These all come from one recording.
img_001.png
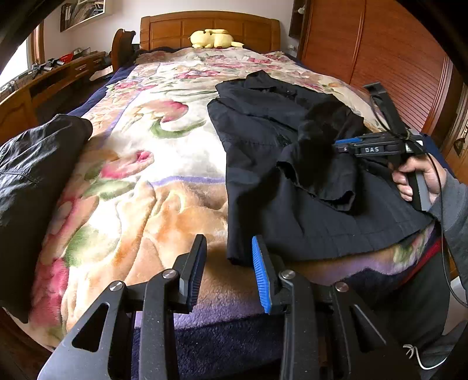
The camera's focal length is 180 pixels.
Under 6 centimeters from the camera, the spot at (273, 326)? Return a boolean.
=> False
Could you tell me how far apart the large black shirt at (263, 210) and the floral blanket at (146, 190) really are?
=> 12.9 centimeters
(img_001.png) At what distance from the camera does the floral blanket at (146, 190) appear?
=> 18.9 centimeters
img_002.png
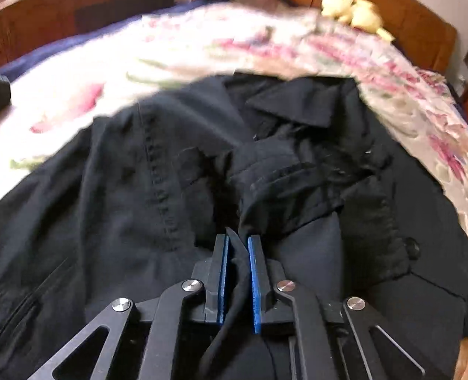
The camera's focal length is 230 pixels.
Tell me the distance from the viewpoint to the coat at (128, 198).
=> 17.0 centimeters
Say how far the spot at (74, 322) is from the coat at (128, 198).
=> 10.6 centimeters
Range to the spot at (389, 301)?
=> 14.5 centimeters
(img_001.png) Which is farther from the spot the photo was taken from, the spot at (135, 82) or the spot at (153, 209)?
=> The spot at (135, 82)
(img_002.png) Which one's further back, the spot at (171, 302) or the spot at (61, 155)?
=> The spot at (61, 155)
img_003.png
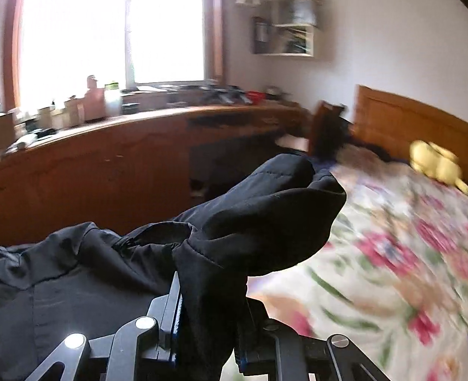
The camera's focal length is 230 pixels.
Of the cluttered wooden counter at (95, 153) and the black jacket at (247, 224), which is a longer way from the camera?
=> The cluttered wooden counter
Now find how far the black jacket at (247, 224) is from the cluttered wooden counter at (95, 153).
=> 93.2 centimeters
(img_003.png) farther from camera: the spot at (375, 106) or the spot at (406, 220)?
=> The spot at (375, 106)
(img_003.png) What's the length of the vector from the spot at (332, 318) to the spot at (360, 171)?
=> 99.3 centimeters
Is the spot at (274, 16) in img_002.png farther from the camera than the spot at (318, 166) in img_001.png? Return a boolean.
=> True
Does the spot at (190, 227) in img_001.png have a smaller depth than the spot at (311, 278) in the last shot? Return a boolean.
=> True
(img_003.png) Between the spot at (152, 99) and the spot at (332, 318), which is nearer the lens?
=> The spot at (332, 318)
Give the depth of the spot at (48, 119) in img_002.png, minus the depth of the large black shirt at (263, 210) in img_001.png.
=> 6.3 centimeters
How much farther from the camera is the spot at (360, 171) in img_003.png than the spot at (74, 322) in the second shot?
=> 105.9 centimeters
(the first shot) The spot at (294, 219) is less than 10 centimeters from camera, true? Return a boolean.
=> False
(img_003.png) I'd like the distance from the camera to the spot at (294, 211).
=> 8.9 centimeters
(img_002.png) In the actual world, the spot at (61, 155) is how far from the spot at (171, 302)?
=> 19.6 centimeters
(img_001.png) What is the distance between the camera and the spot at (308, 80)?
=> 74.3 centimeters
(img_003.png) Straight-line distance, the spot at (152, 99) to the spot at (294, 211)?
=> 142.5 centimeters
